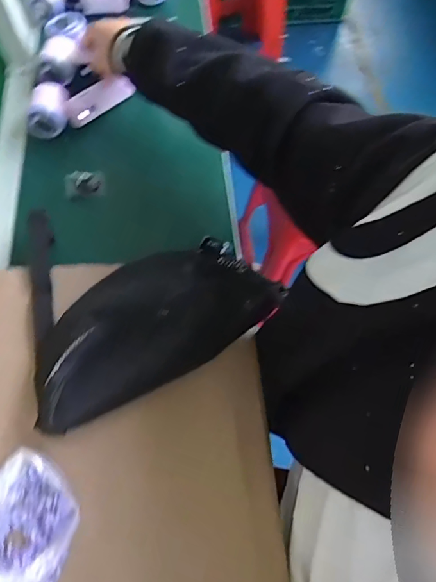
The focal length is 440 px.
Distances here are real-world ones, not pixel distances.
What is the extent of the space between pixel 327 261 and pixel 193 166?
1.449 ft

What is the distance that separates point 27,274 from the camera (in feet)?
1.692

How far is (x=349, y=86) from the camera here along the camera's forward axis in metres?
2.088

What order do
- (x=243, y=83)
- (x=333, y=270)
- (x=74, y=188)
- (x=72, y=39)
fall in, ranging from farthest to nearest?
(x=72, y=39)
(x=74, y=188)
(x=243, y=83)
(x=333, y=270)

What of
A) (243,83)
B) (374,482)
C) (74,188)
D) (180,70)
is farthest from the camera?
(74,188)

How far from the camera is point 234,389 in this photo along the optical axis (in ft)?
1.637

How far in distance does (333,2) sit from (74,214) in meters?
1.772

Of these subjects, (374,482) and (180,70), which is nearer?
(374,482)

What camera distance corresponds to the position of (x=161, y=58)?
510mm

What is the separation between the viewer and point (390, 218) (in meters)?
0.309

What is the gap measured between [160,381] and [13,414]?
16.3 centimetres

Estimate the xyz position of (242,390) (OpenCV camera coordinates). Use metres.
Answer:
(0.024, 0.109, 0.501)

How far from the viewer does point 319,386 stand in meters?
0.370

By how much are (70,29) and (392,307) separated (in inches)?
25.80

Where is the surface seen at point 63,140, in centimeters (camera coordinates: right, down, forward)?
(-23.8, -23.3, 64.4)

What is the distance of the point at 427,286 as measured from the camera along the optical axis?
28.6 centimetres

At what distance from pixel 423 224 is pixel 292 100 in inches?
7.84

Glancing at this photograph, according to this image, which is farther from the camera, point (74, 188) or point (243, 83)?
point (74, 188)

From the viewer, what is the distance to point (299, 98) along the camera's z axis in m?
0.416

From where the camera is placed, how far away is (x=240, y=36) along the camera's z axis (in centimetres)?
178.8

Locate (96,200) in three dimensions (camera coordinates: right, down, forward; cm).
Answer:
(-17.2, -12.7, 59.8)

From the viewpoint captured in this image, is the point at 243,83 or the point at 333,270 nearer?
the point at 333,270

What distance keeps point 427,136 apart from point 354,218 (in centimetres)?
7.2
